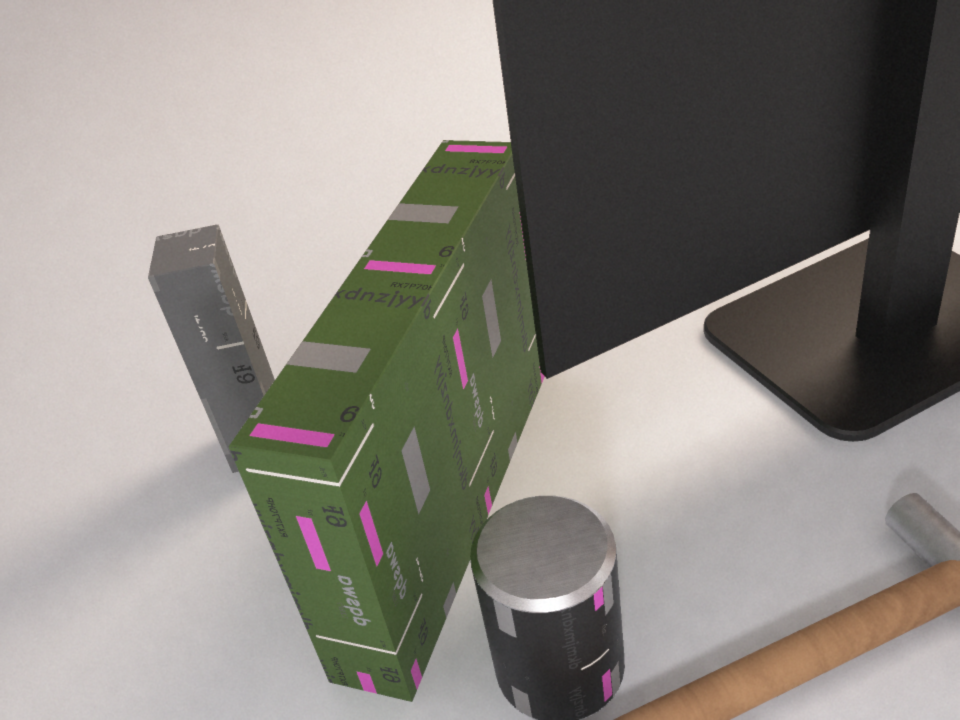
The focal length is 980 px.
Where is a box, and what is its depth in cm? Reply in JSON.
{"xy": [211, 327], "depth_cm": 63.9}
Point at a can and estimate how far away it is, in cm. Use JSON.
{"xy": [551, 606], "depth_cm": 46.6}
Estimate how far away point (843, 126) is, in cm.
60.4
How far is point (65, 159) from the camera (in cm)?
118.2
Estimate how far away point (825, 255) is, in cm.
82.6
